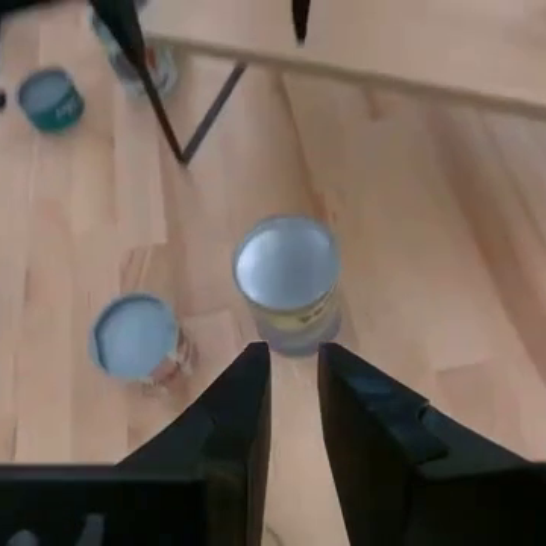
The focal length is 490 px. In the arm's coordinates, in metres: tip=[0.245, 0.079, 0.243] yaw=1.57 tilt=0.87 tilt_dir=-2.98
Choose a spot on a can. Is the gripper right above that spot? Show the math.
Can: at (284, 258)
Where the gripper would land: (340, 479)
Error right in the image ≈ -0.022 m
Error up in the image ≈ 0.117 m
Image right, in the arm's axes = (cos(yaw), sin(yaw)) = (cos(1.57), sin(1.57)) = (0.001, 1.000)
Image up, in the arm's axes = (-sin(yaw), cos(yaw)) = (-1.000, 0.001)
Move = error right · image right + error up · image up = -0.022 · (0.001, 1.000) + 0.117 · (-1.000, 0.001) = (-0.117, -0.022) m
Target = tip + move = (0.245, 0.079) + (-0.117, -0.022) = (0.128, 0.057) m
Distance to move = √((-0.117)² + (-0.022)²) = 0.119 m
Lined up (within 0.02 m)? 0.119 ≥ 0.02, so no
